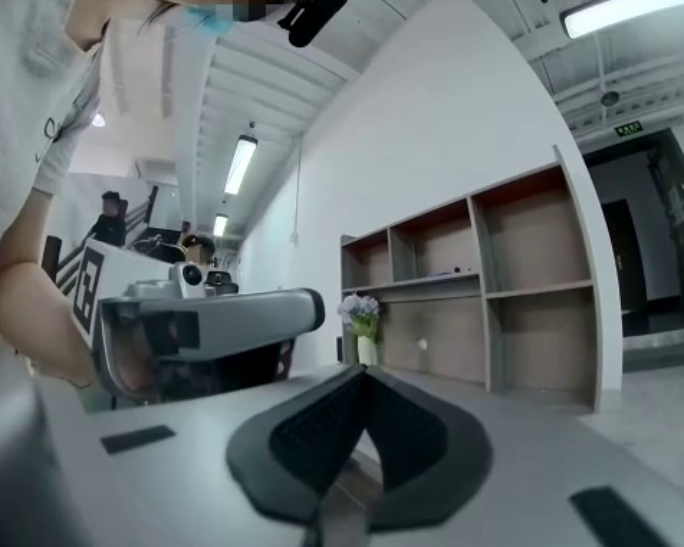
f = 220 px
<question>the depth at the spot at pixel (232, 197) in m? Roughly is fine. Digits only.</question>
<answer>3.5</answer>
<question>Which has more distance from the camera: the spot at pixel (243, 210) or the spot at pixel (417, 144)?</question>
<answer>spot at pixel (243, 210)</answer>
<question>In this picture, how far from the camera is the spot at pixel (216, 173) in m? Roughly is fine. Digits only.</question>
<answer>2.8</answer>
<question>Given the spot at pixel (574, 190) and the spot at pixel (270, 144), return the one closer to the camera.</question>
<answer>spot at pixel (574, 190)</answer>
